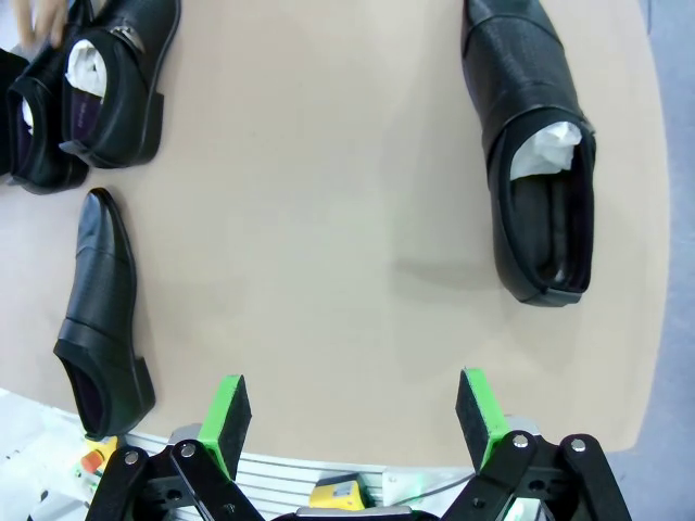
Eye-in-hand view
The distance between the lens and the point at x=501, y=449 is 10 centimetres.
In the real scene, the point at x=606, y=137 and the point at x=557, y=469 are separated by 30 centimetres, point to point.
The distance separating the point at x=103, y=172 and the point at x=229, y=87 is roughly 18 centimetres.
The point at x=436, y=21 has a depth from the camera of 28 centimetres.
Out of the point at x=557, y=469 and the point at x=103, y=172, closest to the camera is the point at x=557, y=469.
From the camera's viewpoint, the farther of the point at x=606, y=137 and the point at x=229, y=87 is the point at x=229, y=87.
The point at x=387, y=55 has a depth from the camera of 30 centimetres.
